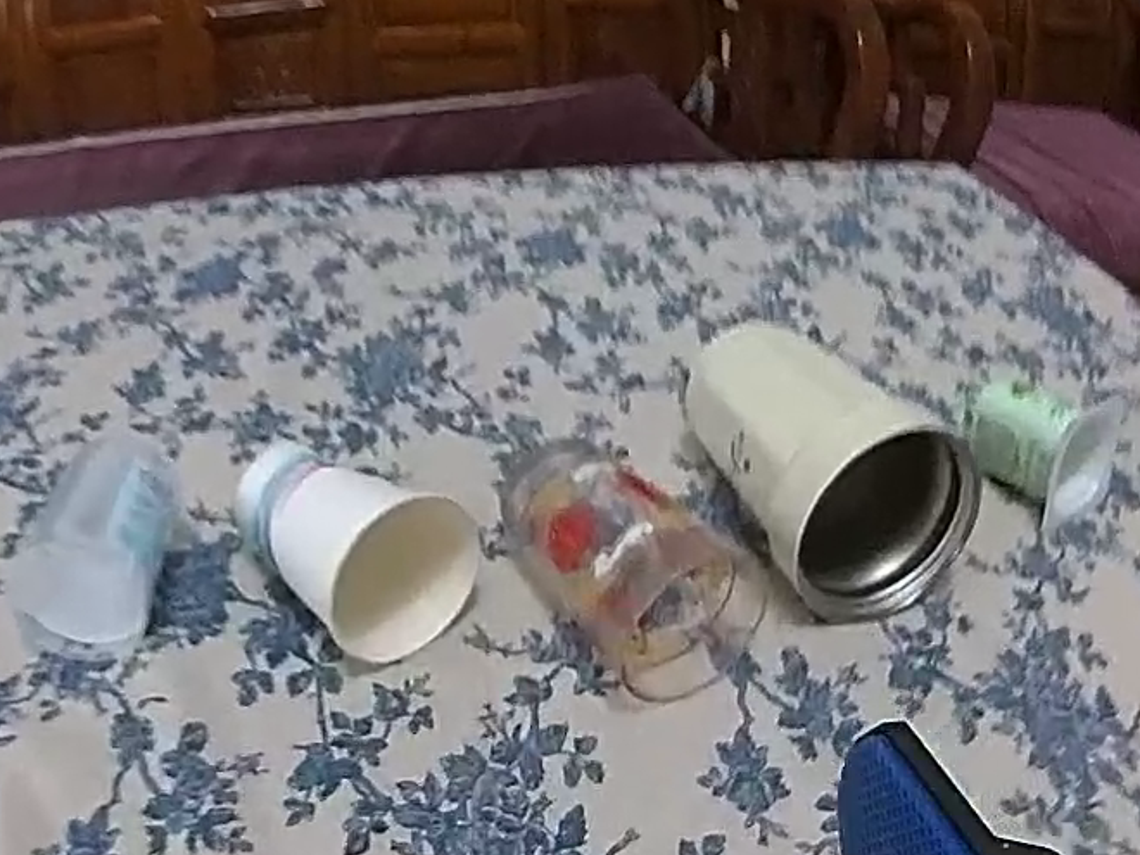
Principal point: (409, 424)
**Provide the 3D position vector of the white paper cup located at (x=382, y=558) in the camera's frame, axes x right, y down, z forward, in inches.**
-0.5, 1.7, 15.5

